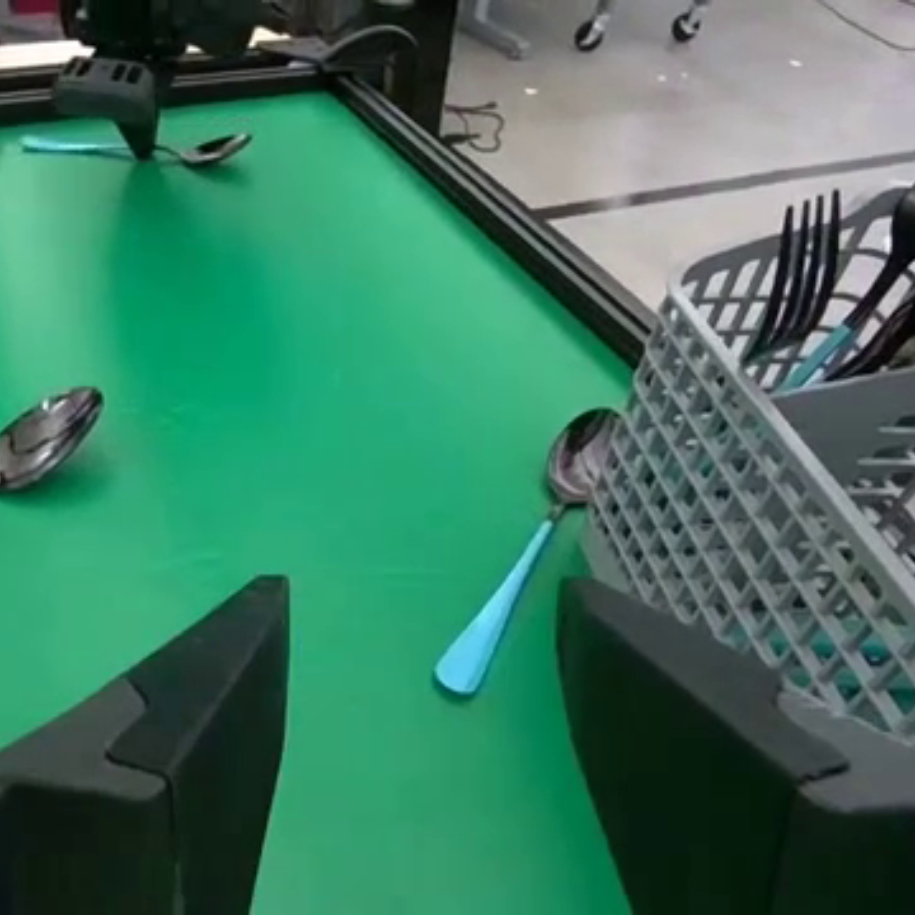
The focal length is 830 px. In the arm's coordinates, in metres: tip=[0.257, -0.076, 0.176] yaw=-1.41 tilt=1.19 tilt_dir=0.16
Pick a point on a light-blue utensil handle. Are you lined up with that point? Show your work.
Light-blue utensil handle: at (458, 672)
Spot straight below the gripper: below the picture
Error right in the picture ≈ 0.035 m
Error up in the picture ≈ 0.108 m
Picture right, in the arm's axes = (cos(yaw), sin(yaw)) = (cos(-1.41), sin(-1.41)) = (0.160, -0.987)
Picture up, in the arm's axes = (-sin(yaw), cos(yaw)) = (0.987, 0.160)
Move = error right × picture right + error up × picture up = 0.035 × (0.160, -0.987) + 0.108 × (0.987, 0.160) = (0.112, -0.017) m
Goal = tip + move = (0.257, -0.076) + (0.112, -0.017) = (0.369, -0.093) m
Distance to move = √(0.112² + (-0.017)²) = 0.113 m
Lined up (within 0.02 m)? 0.113 ≥ 0.02, so no
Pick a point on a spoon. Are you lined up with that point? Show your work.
Spoon: at (34, 443)
Spot straight below the gripper: below the picture
Error right in the picture ≈ -0.144 m
Error up in the picture ≈ 0.199 m
Picture right, in the arm's axes = (cos(yaw), sin(yaw)) = (cos(-1.41), sin(-1.41)) = (0.160, -0.987)
Picture up, in the arm's axes = (-sin(yaw), cos(yaw)) = (0.987, 0.160)
Move = error right × picture right + error up × picture up = -0.144 × (0.160, -0.987) + 0.199 × (0.987, 0.160) = (0.173, 0.174) m
Goal = tip + move = (0.257, -0.076) + (0.173, 0.174) = (0.430, 0.098) m
Distance to move = √(0.173² + 0.174²) = 0.245 m
Lined up (within 0.02 m)? 0.245 ≥ 0.02, so no
